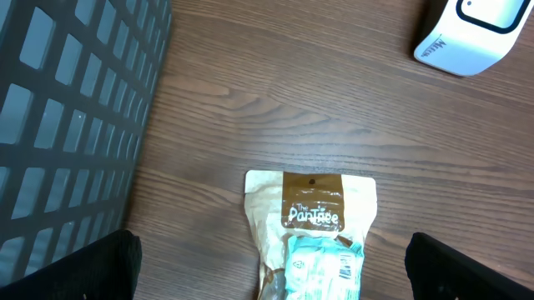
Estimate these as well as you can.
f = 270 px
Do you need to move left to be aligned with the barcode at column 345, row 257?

No

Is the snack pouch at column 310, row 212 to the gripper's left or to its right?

Hmm, right.

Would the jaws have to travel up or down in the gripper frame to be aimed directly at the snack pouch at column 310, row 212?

In the gripper's own frame, pointing straight at the snack pouch at column 310, row 212 requires the gripper to move down.

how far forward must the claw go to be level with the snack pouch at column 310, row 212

165 mm along the approach axis.

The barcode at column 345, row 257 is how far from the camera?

272 mm or so.

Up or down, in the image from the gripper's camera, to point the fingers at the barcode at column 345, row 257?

Shift down, then it points at the barcode at column 345, row 257.

